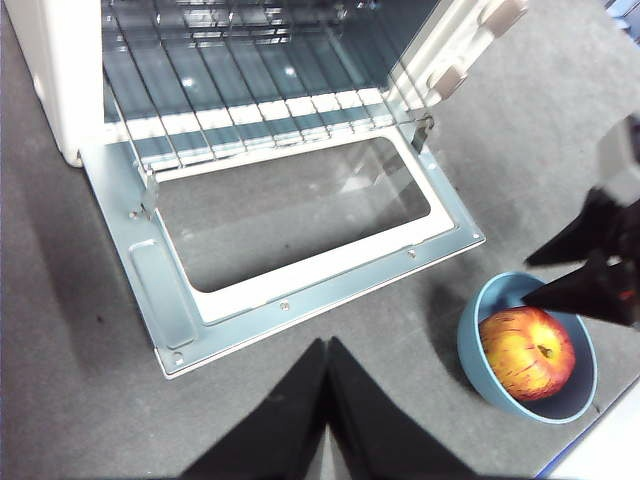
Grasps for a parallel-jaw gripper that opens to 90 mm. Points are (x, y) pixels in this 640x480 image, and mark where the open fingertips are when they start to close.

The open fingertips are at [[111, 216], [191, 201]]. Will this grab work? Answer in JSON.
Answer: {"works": true}

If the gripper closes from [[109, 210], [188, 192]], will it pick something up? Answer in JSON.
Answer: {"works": true}

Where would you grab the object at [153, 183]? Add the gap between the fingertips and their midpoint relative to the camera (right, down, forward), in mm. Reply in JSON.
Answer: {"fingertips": [[131, 197], [162, 188]], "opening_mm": 21, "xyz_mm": [-120, -32, 302]}

